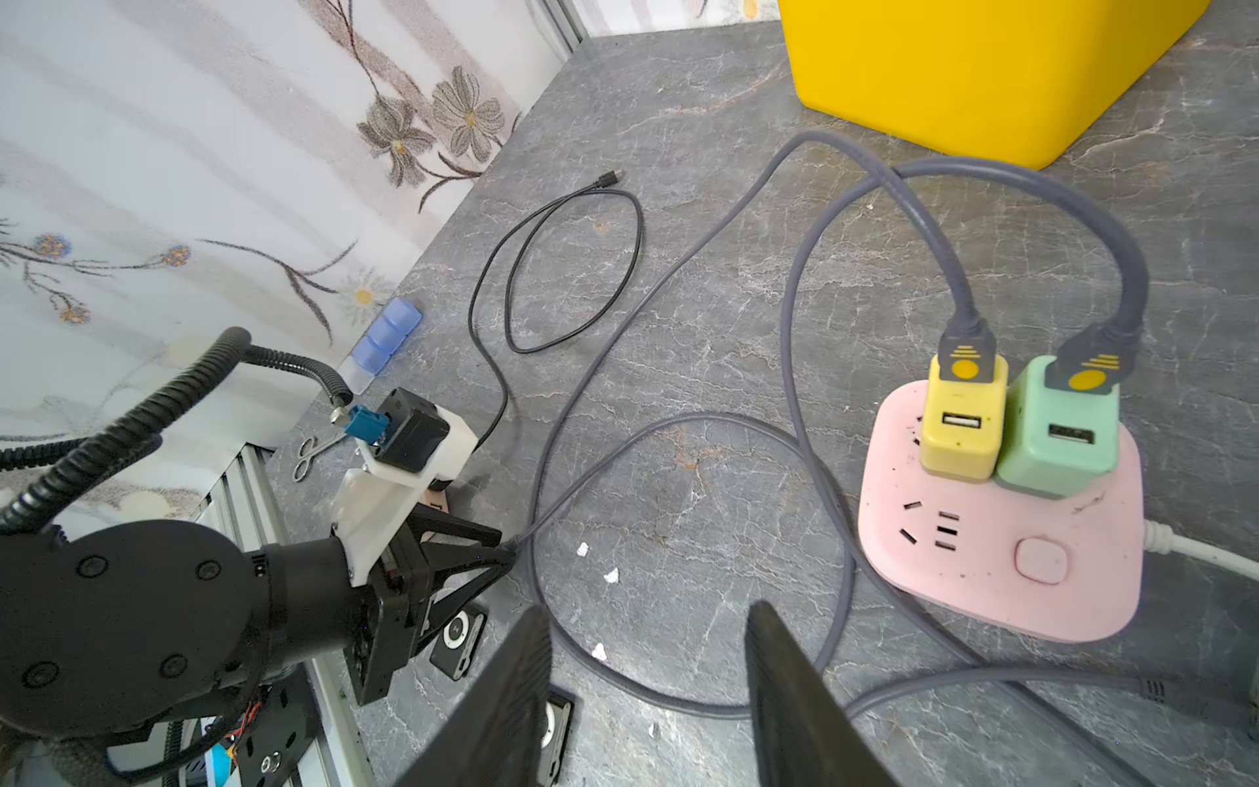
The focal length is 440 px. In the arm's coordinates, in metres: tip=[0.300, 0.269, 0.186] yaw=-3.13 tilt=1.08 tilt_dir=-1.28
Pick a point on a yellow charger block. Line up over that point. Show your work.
Yellow charger block: at (964, 416)
Where the gripper would land: (793, 657)
Offset right in the picture ≈ 0.091 m
Offset up in the picture ≈ 0.072 m
Picture right, in the arm's axes = (cos(yaw), sin(yaw)) = (cos(-3.13), sin(-3.13)) = (-1.000, -0.012)
Picture up, in the arm's axes = (-sin(yaw), cos(yaw)) = (0.012, -1.000)
Move = offset right × picture right + offset up × picture up = 0.091 × (-1.000, -0.012) + 0.072 × (0.012, -1.000) = (-0.090, -0.073) m
New position = tip + move = (0.300, 0.269) + (-0.090, -0.073) = (0.210, 0.196) m
Distance to move = √((-0.090)² + (-0.073)²) = 0.116 m
Lined up before the move (within 0.02 m)? 0.116 ≥ 0.02, so no
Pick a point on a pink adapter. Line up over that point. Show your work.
Pink adapter: at (1033, 564)
Where the gripper would land: (793, 657)
Offset right in the picture ≈ 0.103 m
Offset up in the picture ≈ 0.028 m
Picture right, in the arm's axes = (cos(yaw), sin(yaw)) = (cos(-3.13), sin(-3.13)) = (-1.000, -0.012)
Picture up, in the arm's axes = (-sin(yaw), cos(yaw)) = (0.012, -1.000)
Move = offset right × picture right + offset up × picture up = 0.103 × (-1.000, -0.012) + 0.028 × (0.012, -1.000) = (-0.103, -0.029) m
New position = tip + move = (0.300, 0.269) + (-0.103, -0.029) = (0.197, 0.240) m
Distance to move = √((-0.103)² + (-0.029)²) = 0.107 m
Lined up before the move (within 0.02 m)? 0.107 ≥ 0.02, so no
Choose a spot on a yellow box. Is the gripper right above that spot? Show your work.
Yellow box: at (972, 77)
Where the gripper would land: (793, 657)
Offset right in the picture ≈ 0.157 m
Offset up in the picture ≈ 0.263 m
Picture right, in the arm's axes = (cos(yaw), sin(yaw)) = (cos(-3.13), sin(-3.13)) = (-1.000, -0.012)
Picture up, in the arm's axes = (-sin(yaw), cos(yaw)) = (0.012, -1.000)
Move = offset right × picture right + offset up × picture up = 0.157 × (-1.000, -0.012) + 0.263 × (0.012, -1.000) = (-0.154, -0.265) m
New position = tip + move = (0.300, 0.269) + (-0.154, -0.265) = (0.146, 0.004) m
Distance to move = √((-0.154)² + (-0.265)²) = 0.306 m
Lined up (within 0.02 m)? 0.306 ≥ 0.02, so no
